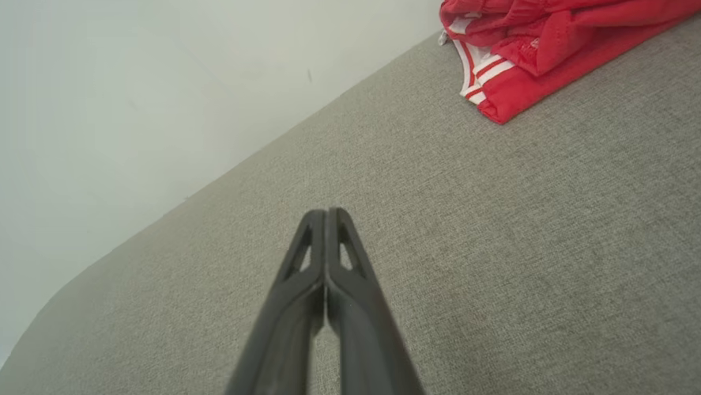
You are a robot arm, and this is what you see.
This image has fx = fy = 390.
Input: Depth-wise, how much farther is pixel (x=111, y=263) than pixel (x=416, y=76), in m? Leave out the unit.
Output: 0.158
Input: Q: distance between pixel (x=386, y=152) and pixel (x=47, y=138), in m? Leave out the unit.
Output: 0.596
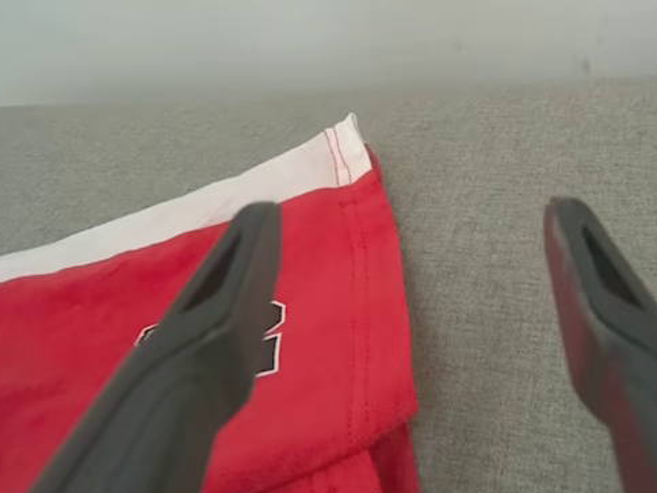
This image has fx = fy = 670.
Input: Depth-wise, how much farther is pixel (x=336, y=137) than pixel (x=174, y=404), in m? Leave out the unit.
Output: 0.186
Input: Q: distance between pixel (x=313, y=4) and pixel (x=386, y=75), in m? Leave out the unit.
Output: 0.069
